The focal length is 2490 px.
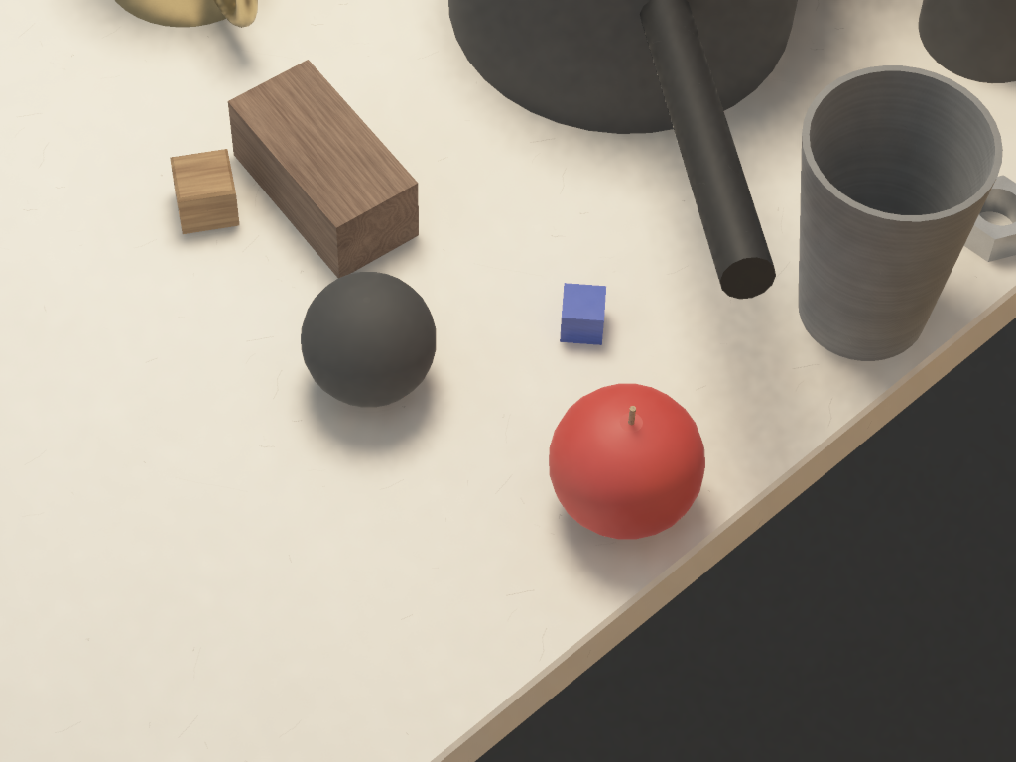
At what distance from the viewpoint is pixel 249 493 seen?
1.029m

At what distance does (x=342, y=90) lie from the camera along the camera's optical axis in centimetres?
115.1

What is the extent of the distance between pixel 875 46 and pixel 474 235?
22.1 cm

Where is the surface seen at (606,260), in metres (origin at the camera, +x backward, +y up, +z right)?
(-1.100, 0.053, 0.044)

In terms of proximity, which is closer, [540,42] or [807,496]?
[540,42]

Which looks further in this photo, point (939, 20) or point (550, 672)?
point (939, 20)

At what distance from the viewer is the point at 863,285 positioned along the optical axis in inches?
40.08

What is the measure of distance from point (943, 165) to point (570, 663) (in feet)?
0.853

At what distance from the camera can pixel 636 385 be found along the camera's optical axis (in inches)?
39.50

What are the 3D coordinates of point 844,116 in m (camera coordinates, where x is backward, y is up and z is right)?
(-1.026, 0.109, 0.139)

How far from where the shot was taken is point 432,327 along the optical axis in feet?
3.383

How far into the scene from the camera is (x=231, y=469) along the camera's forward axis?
1036 mm

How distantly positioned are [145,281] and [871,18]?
368 mm

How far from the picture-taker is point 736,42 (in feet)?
3.635

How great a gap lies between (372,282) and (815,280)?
0.185 m

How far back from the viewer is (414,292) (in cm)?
103.2
